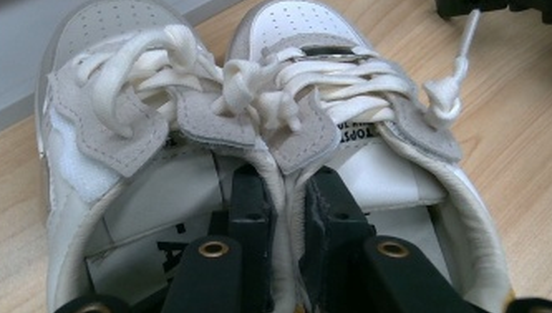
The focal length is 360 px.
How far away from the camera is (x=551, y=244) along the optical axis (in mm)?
186

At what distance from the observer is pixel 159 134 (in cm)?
8.4

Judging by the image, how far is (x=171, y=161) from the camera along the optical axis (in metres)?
0.091

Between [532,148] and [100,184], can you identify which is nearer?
[100,184]

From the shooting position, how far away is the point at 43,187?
0.163 m

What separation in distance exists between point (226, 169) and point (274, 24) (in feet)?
0.251

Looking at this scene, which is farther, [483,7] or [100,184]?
[483,7]

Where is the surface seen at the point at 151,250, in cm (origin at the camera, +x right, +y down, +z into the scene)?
(-3.2, 2.4, 8.9)

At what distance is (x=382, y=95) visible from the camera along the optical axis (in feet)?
0.355

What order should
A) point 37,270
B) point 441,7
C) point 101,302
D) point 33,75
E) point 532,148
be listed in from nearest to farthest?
point 101,302 → point 37,270 → point 33,75 → point 532,148 → point 441,7

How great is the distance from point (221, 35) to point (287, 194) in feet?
0.490

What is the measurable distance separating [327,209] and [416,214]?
50 millimetres

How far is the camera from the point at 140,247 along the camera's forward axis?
88 millimetres

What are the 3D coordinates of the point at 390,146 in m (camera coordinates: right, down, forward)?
(0.032, -0.003, 0.103)

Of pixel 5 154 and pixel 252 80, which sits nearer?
pixel 252 80

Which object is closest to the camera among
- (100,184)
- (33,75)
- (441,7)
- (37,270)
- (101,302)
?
(101,302)

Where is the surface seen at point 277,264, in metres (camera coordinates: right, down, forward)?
(0.000, 0.026, 0.087)

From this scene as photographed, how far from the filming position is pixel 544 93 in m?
0.225

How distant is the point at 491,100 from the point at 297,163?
177 millimetres

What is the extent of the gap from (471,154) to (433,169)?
0.119 metres

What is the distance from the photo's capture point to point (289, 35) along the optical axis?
0.138 metres

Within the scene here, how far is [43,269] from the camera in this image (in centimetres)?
14.9

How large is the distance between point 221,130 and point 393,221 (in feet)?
0.208
